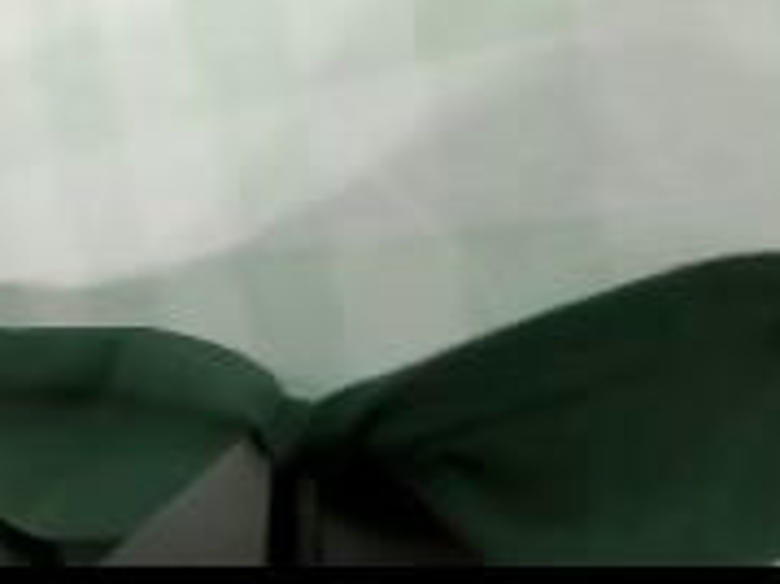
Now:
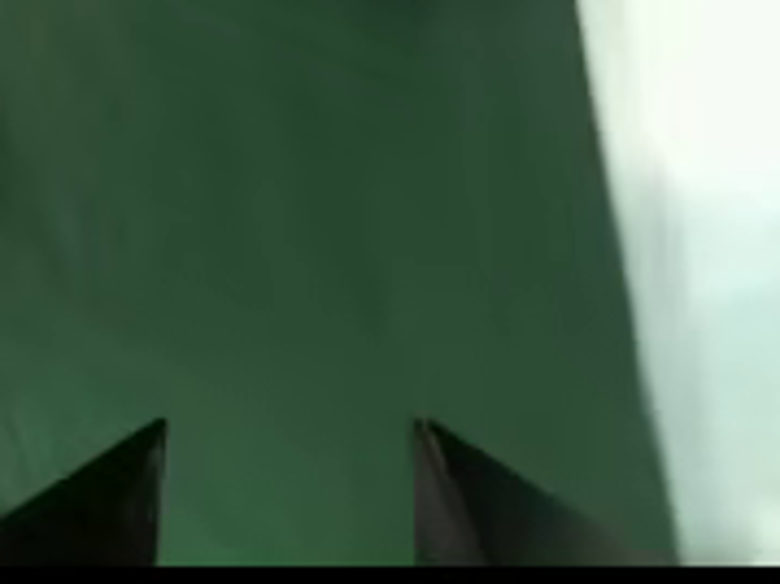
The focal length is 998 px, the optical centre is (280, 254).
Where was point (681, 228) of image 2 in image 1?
out of view
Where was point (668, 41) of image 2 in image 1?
out of view
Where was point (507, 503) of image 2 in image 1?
on the gripper
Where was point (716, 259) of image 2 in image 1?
out of view
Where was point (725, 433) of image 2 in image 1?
out of view
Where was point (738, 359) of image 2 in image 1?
out of view
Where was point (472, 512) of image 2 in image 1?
on the gripper
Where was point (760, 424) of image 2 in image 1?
out of view
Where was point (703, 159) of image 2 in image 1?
out of view
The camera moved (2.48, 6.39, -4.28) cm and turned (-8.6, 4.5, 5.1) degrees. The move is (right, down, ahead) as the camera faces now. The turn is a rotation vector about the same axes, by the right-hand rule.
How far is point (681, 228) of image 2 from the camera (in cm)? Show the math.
Match in image 1: out of view, so can't triangulate
Depth ≈ 25.0 cm
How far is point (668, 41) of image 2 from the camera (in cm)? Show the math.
Match in image 1: out of view, so can't triangulate
Depth ≈ 23.6 cm
